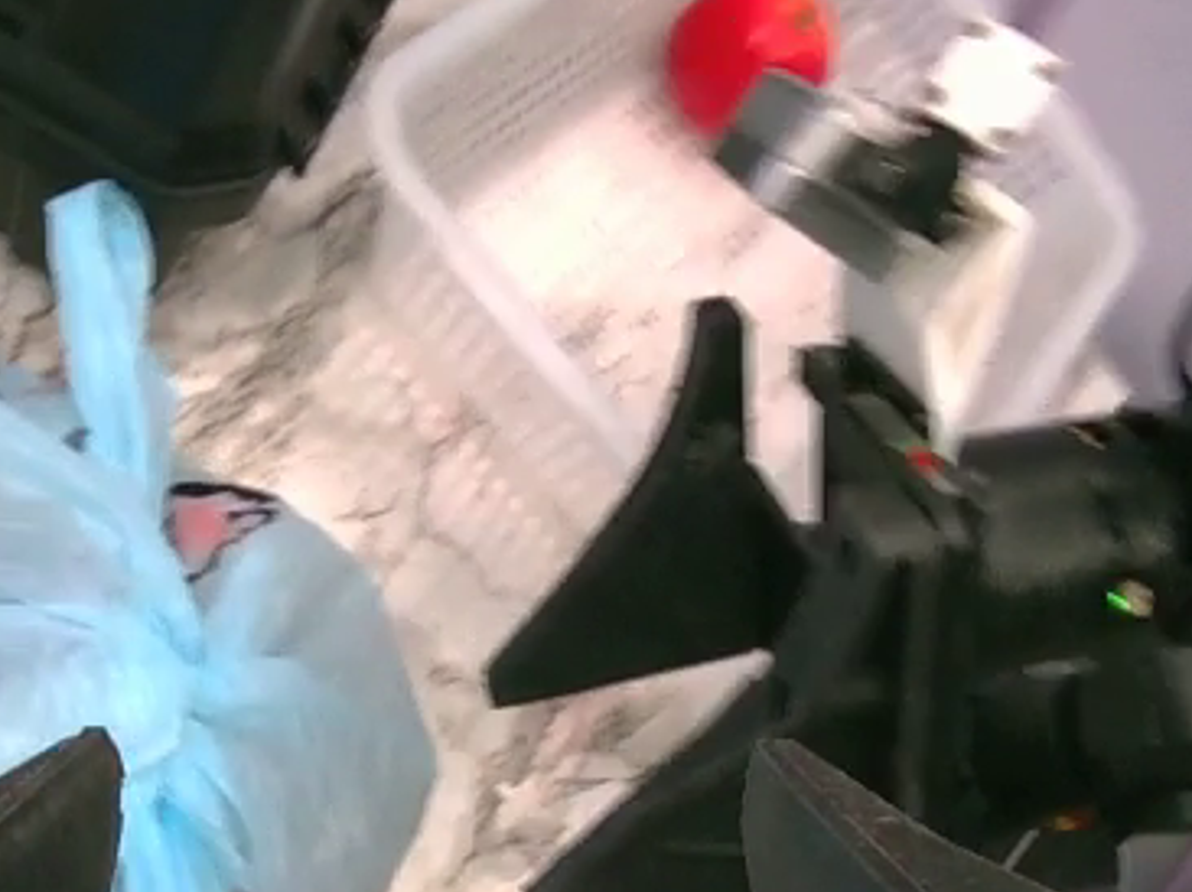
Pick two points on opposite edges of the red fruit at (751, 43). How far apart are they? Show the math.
True span: about 7.8 cm
Opposite edges: (670, 84), (824, 7)
Apparent span = sqrt((824 - 670)^2 + (84 - 7)^2) = 172 px
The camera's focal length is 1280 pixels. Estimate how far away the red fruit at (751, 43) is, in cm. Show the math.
Depth = focal length * true span / apparent span = 1280 * 7.8 / 172 = 58.0 cm
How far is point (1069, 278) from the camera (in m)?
0.60
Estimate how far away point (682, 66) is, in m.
0.61
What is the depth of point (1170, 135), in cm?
69.1
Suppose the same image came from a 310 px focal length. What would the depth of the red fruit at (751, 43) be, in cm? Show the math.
Depth = focal length * true span / apparent span = 310 * 7.8 / 172 = 14.1 cm
